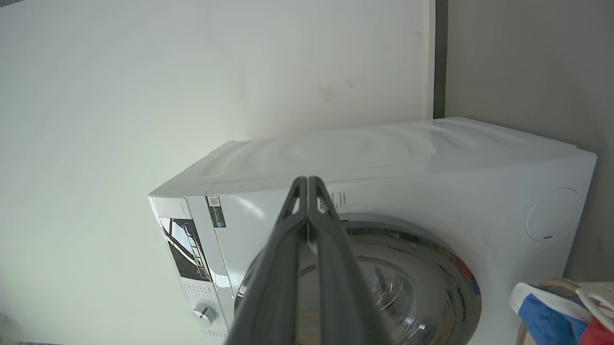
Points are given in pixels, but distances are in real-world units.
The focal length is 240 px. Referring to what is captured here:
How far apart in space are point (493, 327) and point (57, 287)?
1990 millimetres

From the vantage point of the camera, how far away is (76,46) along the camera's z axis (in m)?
0.875

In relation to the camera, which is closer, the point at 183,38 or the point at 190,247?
the point at 190,247

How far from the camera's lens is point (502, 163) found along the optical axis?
39.6 cm

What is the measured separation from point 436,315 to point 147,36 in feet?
4.051

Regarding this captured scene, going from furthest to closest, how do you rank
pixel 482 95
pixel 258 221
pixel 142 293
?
pixel 142 293
pixel 482 95
pixel 258 221

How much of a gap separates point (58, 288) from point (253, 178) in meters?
1.647

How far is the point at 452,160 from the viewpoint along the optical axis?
43.8cm

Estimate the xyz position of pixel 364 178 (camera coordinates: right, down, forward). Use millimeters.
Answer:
(103, 14, 405)

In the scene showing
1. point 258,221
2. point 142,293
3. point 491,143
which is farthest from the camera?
point 142,293

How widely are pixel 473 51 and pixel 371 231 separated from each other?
709 millimetres

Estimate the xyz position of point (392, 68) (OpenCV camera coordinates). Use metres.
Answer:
(0.333, -0.388, 0.890)

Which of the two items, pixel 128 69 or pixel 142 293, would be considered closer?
pixel 128 69

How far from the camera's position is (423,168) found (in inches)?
16.41

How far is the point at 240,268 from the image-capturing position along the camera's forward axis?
0.481m

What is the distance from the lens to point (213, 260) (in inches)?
18.97

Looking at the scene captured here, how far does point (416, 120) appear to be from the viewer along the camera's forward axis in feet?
3.141

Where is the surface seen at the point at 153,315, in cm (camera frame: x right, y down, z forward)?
(-85.8, 82.4, 131.6)

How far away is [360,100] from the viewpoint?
3.084 feet

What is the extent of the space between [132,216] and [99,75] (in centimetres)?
62.6

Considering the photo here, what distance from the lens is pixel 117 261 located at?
1195 millimetres

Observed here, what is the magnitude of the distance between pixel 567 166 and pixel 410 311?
16.44 inches

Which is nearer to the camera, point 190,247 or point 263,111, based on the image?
point 190,247
